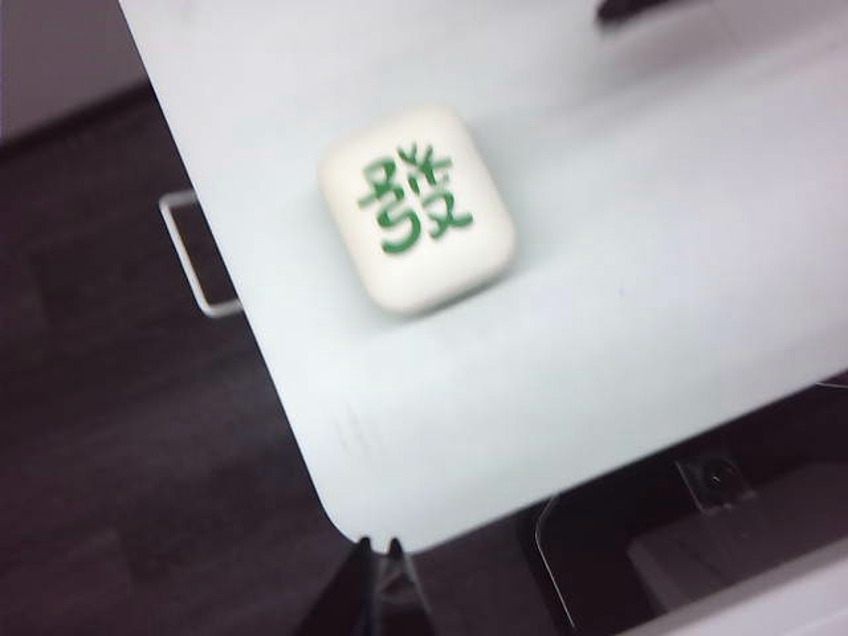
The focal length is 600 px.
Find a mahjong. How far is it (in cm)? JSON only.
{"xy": [418, 204], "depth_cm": 30.3}
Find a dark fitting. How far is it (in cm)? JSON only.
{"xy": [716, 478], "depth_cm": 81.7}
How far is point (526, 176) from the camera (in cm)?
36.3
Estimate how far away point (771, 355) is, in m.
0.340
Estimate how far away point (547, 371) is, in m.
0.349
